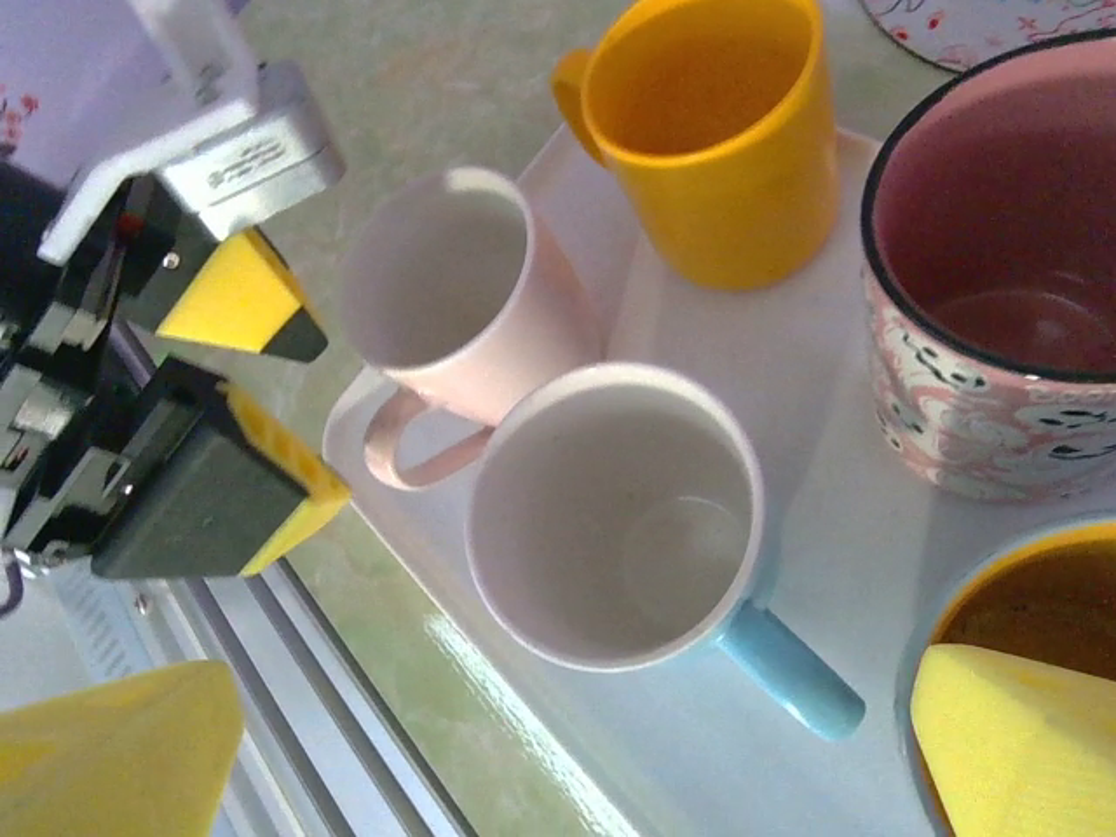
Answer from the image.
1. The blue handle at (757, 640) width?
1.4 cm
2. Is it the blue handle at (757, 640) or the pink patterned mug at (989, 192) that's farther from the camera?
the pink patterned mug
